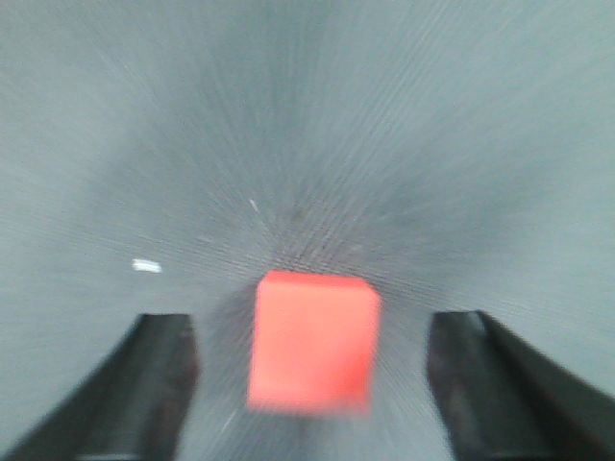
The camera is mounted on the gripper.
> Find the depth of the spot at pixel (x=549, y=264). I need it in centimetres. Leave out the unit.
18.0
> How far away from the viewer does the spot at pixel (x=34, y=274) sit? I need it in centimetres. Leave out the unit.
17.3
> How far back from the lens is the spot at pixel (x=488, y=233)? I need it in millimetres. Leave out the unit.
180
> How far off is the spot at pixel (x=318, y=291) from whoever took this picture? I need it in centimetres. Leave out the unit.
14.9
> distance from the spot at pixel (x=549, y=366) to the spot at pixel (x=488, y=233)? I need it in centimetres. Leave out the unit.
10.1
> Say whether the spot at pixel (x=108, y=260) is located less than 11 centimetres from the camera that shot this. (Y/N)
N
